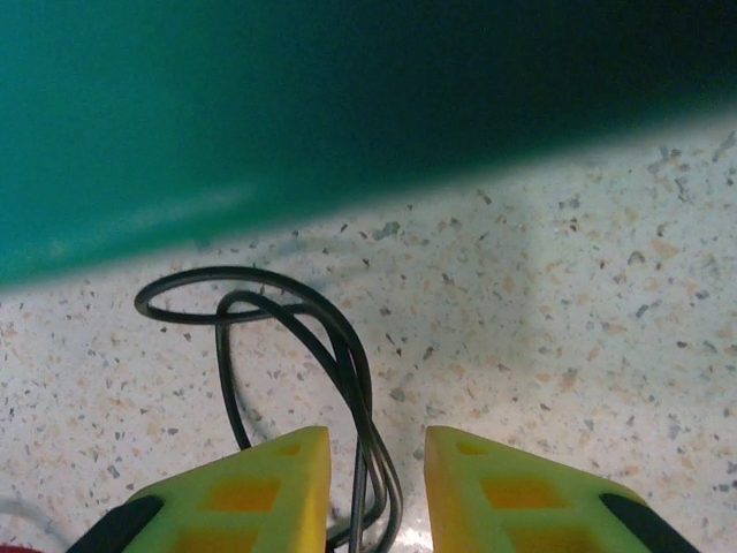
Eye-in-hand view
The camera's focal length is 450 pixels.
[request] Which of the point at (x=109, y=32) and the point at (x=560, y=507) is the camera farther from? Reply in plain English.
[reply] The point at (x=109, y=32).
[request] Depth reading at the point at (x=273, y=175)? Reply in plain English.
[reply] Roughly 12.6cm.
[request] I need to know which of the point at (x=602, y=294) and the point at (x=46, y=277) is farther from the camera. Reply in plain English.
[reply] Probably the point at (x=46, y=277).
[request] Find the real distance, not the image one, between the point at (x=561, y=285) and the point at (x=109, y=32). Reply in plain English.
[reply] Approximately 14.7cm.
